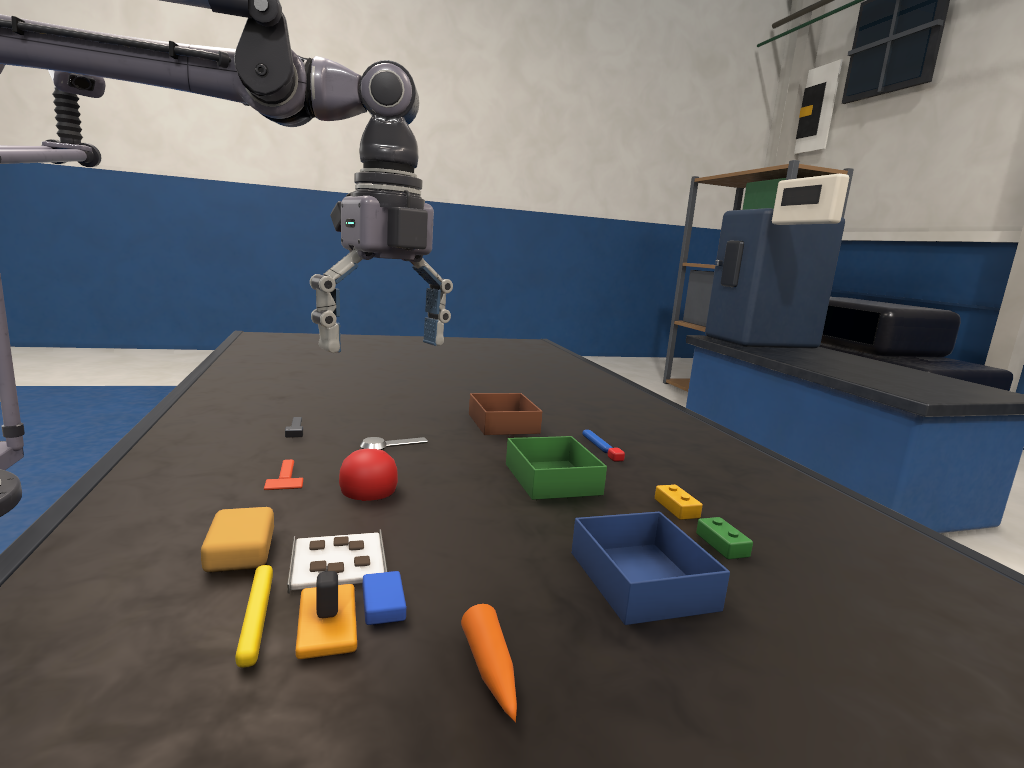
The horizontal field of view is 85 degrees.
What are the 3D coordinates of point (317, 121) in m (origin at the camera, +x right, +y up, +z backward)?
(-1.844, 2.489, -5.342)

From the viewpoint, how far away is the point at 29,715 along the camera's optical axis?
0.386 metres

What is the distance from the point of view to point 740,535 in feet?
2.211

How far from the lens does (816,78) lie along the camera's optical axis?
6.015 meters

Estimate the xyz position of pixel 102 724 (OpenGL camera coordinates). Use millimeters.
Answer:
(-279, -232, -384)

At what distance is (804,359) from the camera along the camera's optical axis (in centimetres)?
335.1

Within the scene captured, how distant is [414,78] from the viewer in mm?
5491

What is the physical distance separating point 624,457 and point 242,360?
1045mm

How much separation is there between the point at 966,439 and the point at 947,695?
2749mm

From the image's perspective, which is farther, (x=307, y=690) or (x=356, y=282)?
(x=356, y=282)

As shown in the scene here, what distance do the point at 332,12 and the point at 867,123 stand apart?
5204 mm

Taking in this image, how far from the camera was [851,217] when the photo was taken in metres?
5.681

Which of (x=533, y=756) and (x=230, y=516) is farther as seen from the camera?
(x=230, y=516)

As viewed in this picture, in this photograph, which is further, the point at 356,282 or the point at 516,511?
the point at 356,282

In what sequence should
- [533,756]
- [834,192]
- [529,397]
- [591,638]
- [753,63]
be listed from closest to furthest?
[533,756], [591,638], [529,397], [834,192], [753,63]

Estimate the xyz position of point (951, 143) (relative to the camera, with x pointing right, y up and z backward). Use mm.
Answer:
(3712, 2031, -4758)

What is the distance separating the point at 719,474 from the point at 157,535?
79.2 cm

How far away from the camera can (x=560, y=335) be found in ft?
21.638

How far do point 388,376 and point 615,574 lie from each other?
0.981 m

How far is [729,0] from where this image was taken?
6.207m

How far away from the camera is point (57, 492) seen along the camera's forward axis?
2.476m

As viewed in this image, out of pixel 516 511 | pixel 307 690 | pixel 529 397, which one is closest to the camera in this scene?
pixel 307 690

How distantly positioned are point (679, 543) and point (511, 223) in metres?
5.807
